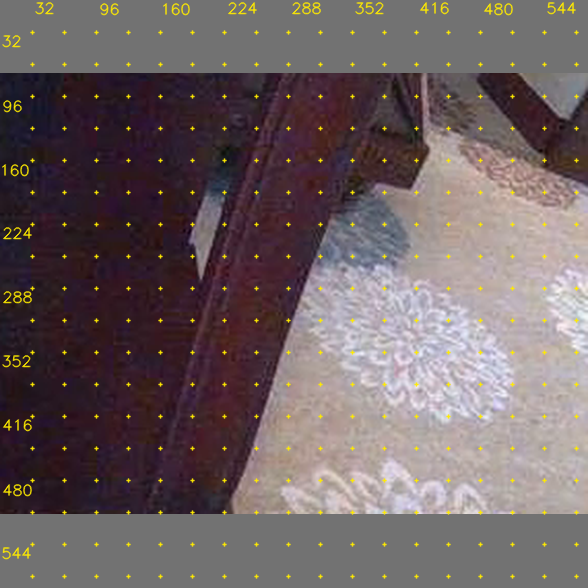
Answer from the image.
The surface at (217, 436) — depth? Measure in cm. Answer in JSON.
{"answer_cm": 62.4}
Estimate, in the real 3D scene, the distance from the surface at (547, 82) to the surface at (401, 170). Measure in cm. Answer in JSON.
{"answer_cm": 97.1}
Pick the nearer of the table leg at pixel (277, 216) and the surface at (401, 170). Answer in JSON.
{"answer": "table leg at pixel (277, 216)"}
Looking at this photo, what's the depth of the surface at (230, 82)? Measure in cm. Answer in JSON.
{"answer_cm": 85.0}
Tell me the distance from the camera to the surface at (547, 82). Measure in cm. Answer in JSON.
{"answer_cm": 210.5}
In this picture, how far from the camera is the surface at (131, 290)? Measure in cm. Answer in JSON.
{"answer_cm": 88.9}
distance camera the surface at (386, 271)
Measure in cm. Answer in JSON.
{"answer_cm": 129.1}
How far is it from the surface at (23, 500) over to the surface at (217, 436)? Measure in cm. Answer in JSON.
{"answer_cm": 17.3}
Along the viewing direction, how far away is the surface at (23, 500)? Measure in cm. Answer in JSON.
{"answer_cm": 64.4}
